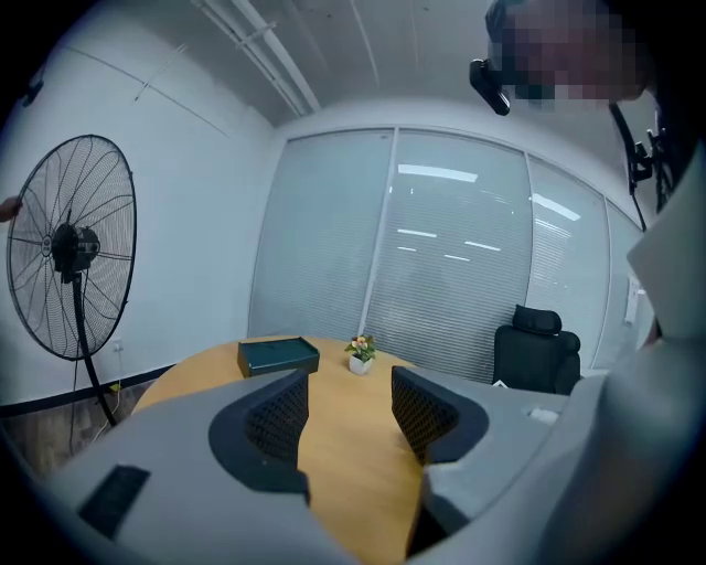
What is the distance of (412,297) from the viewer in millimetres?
1076

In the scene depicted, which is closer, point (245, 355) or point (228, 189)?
point (245, 355)

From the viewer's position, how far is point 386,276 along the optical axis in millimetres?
1123

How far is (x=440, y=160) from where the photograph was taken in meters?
1.007

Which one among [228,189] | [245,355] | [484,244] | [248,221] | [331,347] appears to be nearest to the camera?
[245,355]

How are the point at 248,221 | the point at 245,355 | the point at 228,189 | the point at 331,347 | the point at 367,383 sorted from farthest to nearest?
the point at 248,221 → the point at 228,189 → the point at 331,347 → the point at 367,383 → the point at 245,355

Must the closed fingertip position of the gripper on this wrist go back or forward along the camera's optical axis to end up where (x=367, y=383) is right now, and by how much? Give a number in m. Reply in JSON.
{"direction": "forward", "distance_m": 0.437}

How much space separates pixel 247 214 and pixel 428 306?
5.729 feet

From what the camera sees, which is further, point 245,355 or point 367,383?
point 367,383

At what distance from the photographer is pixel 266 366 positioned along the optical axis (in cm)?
41.5

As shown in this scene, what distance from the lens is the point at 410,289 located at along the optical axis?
1.079 meters

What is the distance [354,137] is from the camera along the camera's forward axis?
118.8 centimetres

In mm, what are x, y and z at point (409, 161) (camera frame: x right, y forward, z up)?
(431, 1071, 928)

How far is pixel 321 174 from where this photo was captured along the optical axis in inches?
49.79

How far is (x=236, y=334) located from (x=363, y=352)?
1446 mm

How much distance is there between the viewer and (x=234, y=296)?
136.1cm

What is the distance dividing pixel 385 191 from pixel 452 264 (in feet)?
2.293

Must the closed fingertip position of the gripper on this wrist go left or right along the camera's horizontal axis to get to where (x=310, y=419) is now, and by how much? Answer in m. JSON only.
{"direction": "left", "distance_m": 0.114}

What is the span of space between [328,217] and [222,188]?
1.005 metres

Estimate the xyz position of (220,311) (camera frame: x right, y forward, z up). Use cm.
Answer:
(-119.1, 125.0, -25.7)

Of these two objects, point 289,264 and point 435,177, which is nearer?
point 435,177

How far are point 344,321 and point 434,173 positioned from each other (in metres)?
1.282

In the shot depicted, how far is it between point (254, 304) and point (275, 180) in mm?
1226

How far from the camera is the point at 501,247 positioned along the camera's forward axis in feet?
2.974

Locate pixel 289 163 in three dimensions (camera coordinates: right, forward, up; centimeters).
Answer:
(-61.9, 136.1, 116.2)

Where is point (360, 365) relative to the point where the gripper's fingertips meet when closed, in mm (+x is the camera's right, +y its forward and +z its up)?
(18, 473, -256)

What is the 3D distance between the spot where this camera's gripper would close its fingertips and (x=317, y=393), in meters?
0.455
